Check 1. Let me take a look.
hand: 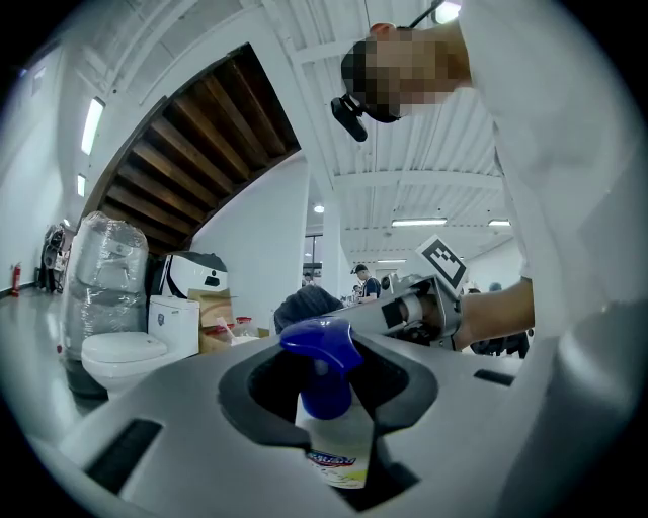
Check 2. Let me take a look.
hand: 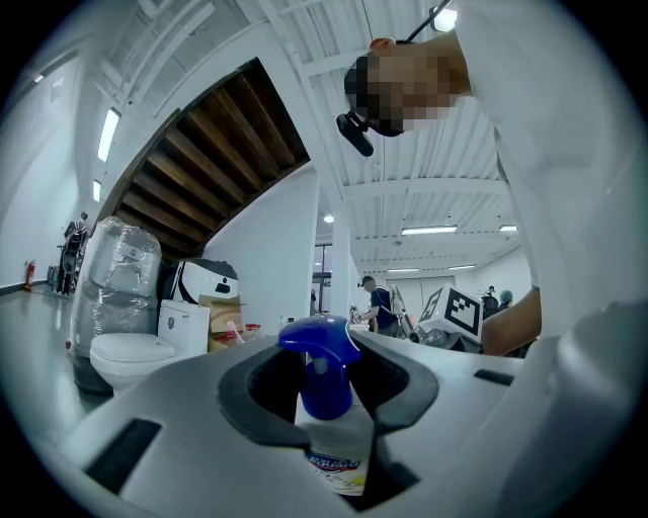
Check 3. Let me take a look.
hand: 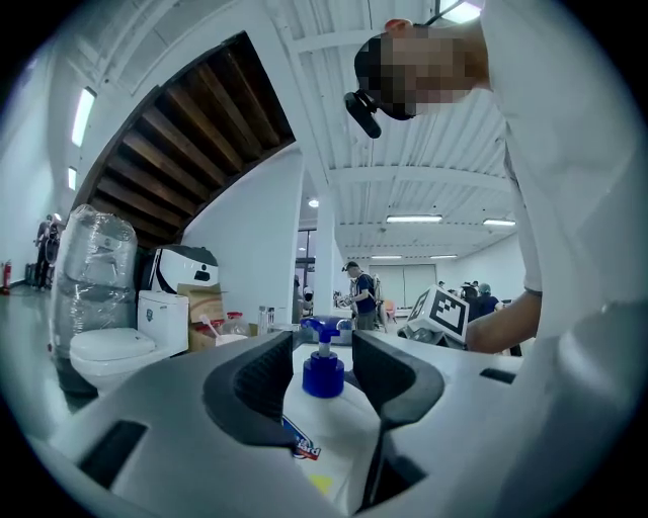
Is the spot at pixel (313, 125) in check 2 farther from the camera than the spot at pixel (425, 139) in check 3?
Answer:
no
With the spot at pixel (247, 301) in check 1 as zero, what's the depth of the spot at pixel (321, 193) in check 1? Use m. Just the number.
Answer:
0.95
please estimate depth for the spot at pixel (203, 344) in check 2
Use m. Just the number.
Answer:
0.72
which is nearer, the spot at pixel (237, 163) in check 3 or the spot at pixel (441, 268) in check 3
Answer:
spot at pixel (237, 163) in check 3
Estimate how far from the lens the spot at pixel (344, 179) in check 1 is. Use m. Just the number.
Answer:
2.21
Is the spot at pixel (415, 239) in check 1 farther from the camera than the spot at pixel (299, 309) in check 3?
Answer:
yes
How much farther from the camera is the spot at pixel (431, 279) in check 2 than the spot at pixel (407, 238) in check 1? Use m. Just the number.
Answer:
0.66
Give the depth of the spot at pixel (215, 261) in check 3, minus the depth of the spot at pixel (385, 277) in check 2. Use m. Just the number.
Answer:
-3.83
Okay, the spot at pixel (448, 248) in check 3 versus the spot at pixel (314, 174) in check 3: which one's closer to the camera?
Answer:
spot at pixel (314, 174) in check 3
